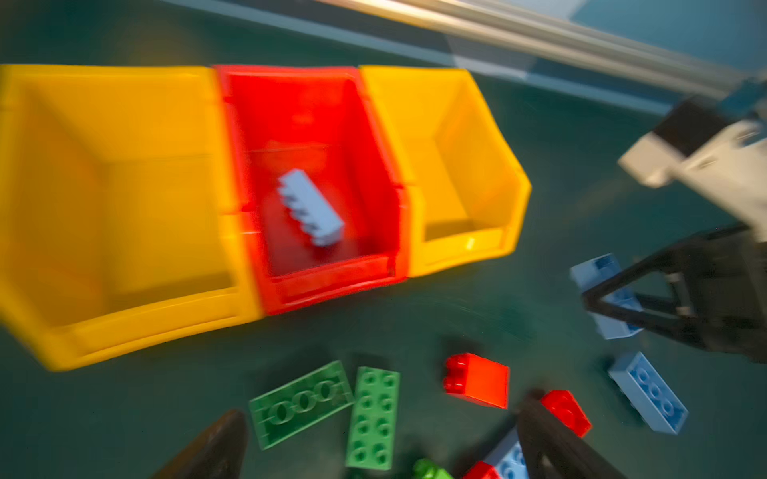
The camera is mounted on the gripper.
- Before grasping the red bin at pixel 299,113, what lateral and vertical alignment move is needed, in meters?
- left by 0.071 m, up by 0.086 m
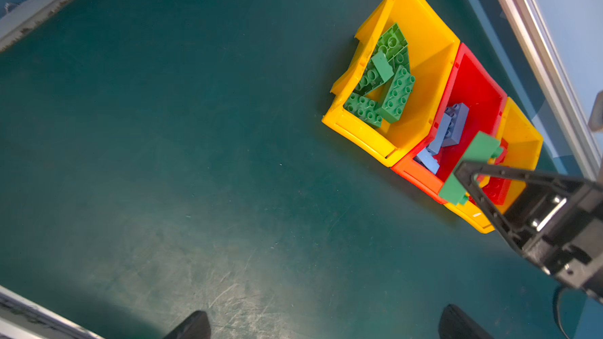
- Before grasping the green lego at pixel 399,88, what lateral and vertical alignment move is needed, in meters?
- right by 0.110 m, up by 0.051 m
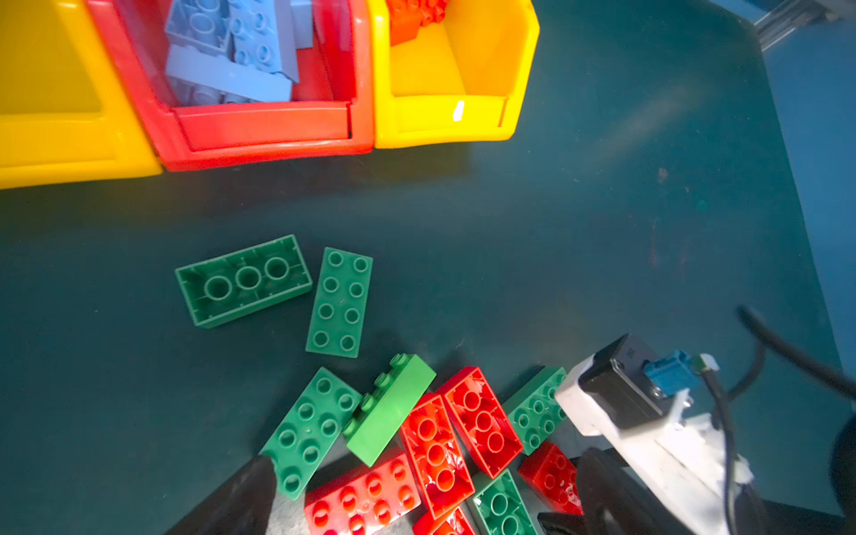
- Before grasping the light blue plastic brick at pixel 197,19, what lateral and vertical alignment move is needed, in meters?
- left by 0.132 m, up by 0.141 m
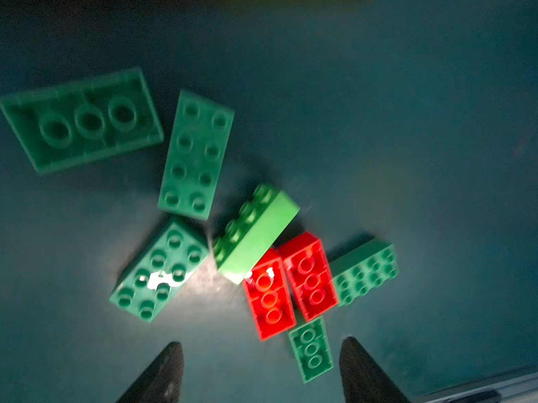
- Before grasping the green brick at pixel 80,122, what lateral and vertical alignment move is needed, in meters?
- left by 0.089 m, up by 0.073 m
